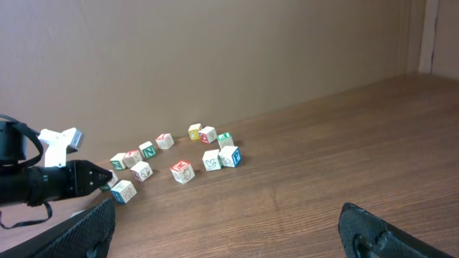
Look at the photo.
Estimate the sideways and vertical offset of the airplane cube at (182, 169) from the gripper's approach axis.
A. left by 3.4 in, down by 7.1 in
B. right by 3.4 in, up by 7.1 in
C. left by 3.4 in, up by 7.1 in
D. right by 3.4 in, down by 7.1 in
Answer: A.
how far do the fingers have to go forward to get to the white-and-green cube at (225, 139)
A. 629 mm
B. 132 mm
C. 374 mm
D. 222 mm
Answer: C.
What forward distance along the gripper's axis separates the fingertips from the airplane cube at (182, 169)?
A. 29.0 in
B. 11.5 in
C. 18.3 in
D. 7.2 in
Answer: B.
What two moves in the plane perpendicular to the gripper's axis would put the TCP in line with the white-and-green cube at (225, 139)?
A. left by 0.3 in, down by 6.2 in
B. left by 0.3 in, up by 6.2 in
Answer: A.
